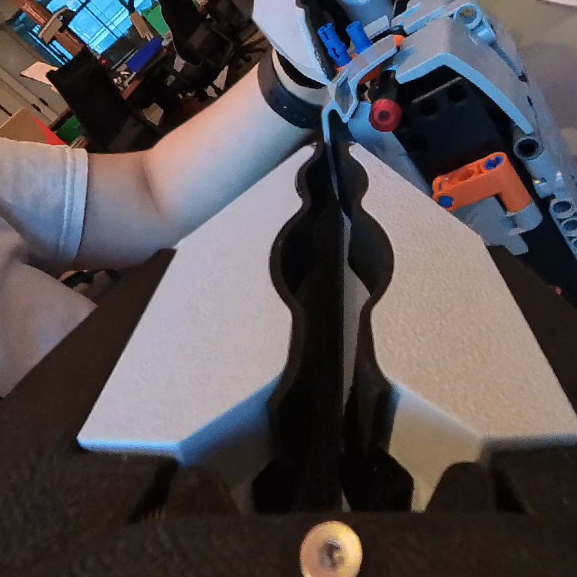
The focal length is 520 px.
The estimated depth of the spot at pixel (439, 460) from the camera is 2.8 inches.
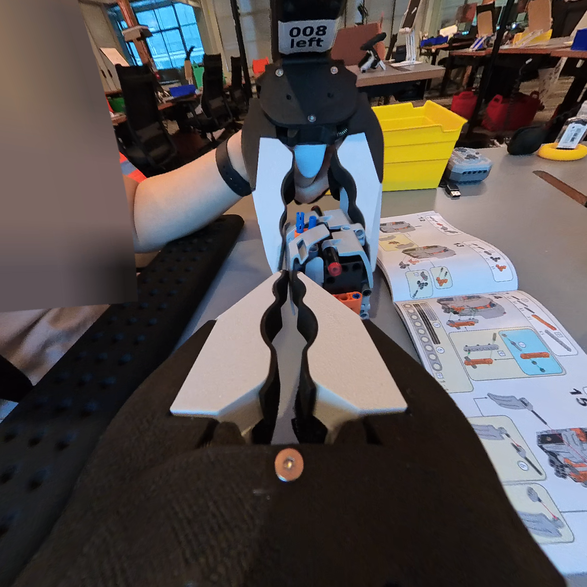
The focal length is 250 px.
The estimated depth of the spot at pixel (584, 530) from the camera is 5.1 inches.
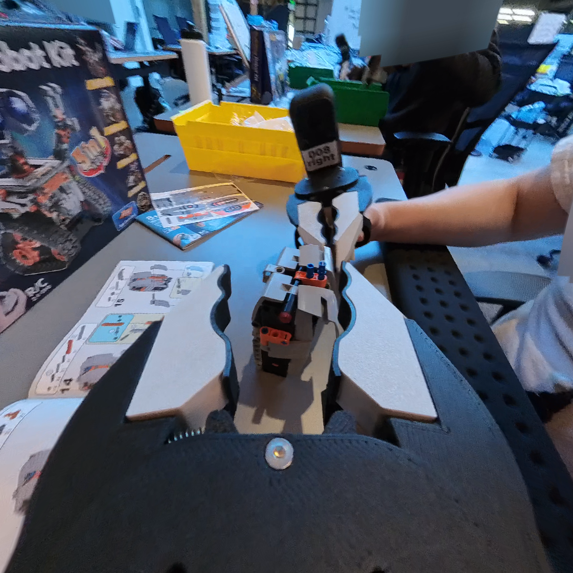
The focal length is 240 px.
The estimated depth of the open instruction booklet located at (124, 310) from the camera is 10.8 inches.
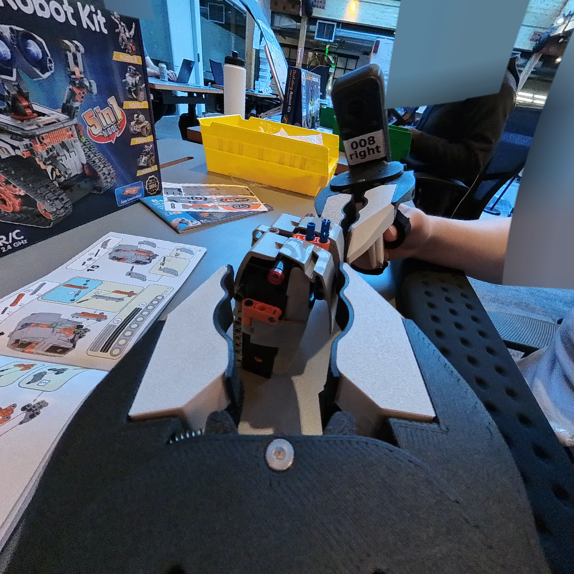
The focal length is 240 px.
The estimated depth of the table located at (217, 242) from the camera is 13.2 inches.
